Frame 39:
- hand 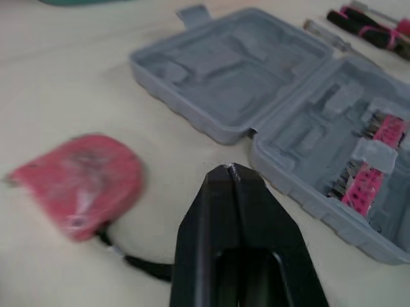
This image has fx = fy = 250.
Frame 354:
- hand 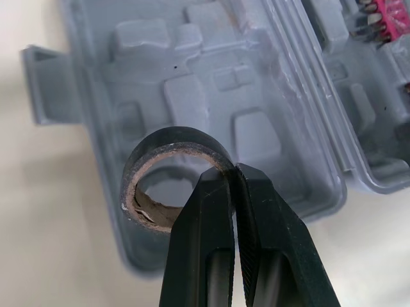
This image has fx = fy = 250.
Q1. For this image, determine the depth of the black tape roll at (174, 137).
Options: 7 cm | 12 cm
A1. 7 cm

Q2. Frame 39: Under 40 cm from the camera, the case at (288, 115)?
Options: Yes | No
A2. Yes

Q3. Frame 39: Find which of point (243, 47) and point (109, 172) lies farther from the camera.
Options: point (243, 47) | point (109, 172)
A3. point (243, 47)

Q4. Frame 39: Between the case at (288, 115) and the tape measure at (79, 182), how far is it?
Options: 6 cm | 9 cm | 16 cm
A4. 16 cm

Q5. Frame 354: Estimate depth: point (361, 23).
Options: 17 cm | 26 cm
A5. 17 cm

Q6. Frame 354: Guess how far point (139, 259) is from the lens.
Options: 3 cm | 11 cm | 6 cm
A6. 11 cm

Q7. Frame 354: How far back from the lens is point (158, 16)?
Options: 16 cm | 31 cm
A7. 16 cm

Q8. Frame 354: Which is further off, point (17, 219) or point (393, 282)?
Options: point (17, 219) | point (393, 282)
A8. point (393, 282)

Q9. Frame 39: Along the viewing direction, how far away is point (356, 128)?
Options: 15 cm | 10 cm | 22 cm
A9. 22 cm

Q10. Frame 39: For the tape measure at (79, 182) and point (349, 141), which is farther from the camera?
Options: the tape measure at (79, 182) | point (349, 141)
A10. point (349, 141)

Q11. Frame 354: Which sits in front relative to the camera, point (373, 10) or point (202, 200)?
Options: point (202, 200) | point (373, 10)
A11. point (202, 200)

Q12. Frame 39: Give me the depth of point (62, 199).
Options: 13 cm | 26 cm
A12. 13 cm

